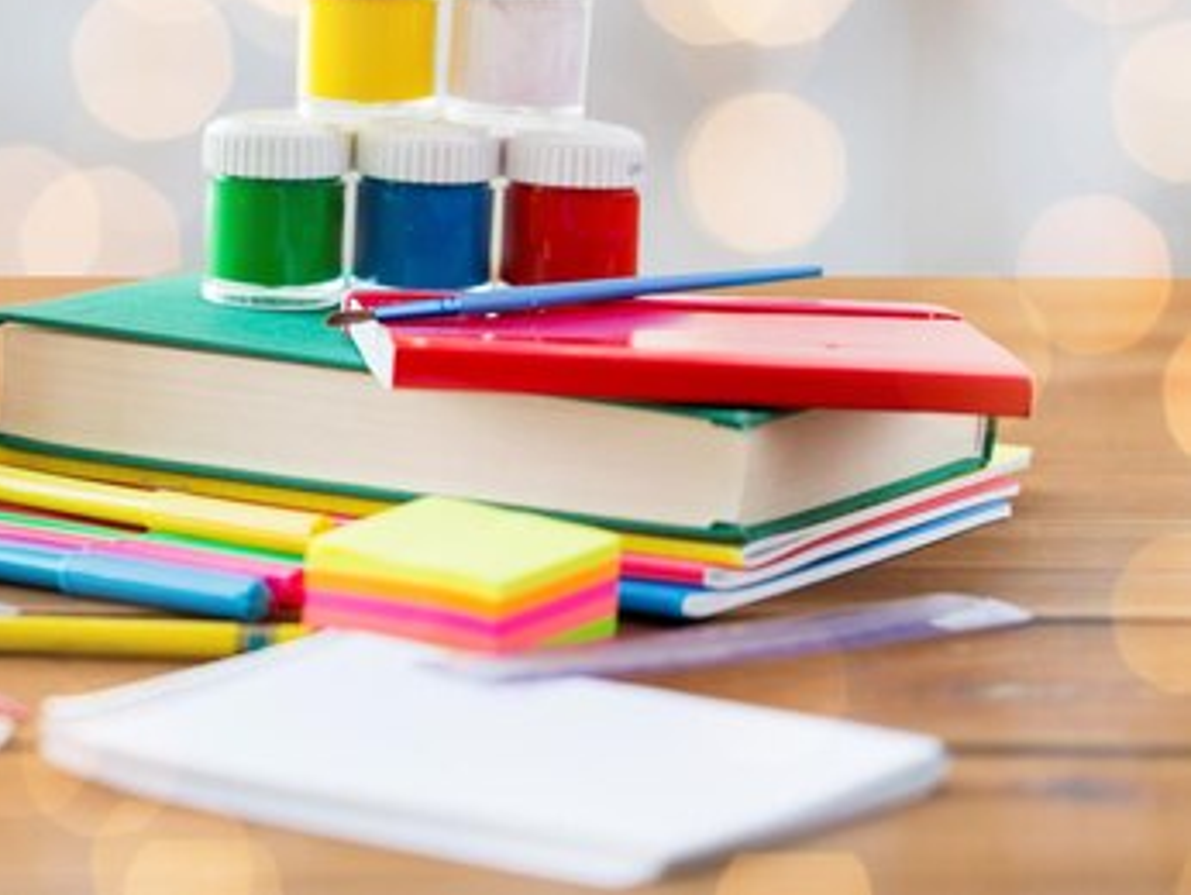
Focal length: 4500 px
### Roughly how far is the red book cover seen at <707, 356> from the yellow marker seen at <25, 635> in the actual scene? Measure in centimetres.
I'd say 17.6 cm.

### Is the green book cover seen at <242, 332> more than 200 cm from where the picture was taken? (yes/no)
no

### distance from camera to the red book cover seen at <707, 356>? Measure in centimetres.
Roughly 106.1 cm.

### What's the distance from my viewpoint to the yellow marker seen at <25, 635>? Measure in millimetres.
It's roughly 1018 mm from the lens.

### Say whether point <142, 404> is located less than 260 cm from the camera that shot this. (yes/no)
yes

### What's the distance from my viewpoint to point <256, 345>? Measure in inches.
Looks like 44.0 in.

